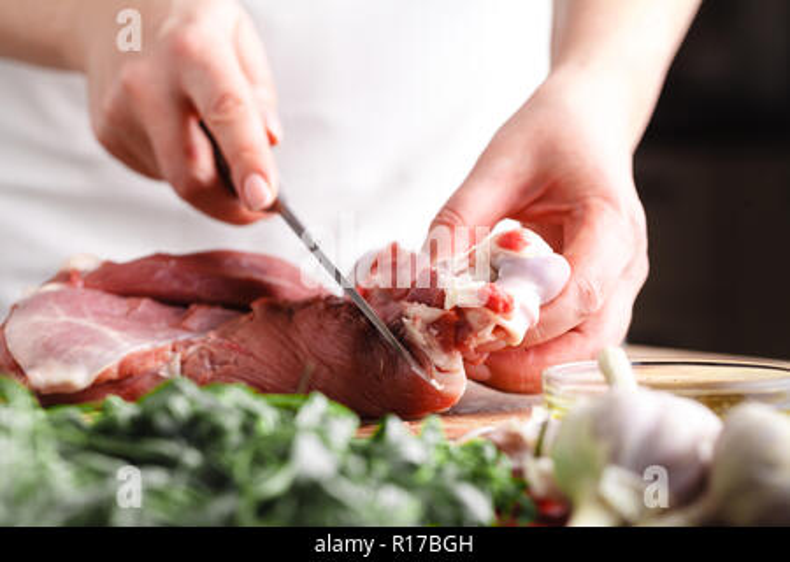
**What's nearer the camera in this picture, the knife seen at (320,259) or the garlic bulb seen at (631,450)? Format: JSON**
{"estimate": "garlic bulb"}

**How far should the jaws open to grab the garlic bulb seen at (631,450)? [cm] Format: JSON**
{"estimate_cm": 5.7}

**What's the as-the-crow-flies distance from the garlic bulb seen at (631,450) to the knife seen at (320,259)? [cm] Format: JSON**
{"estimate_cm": 22.0}

